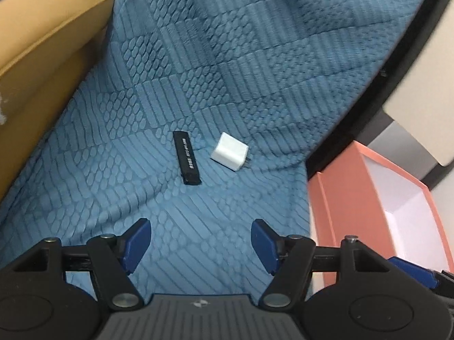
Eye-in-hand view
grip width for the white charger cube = 45 millimetres
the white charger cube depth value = 364 millimetres
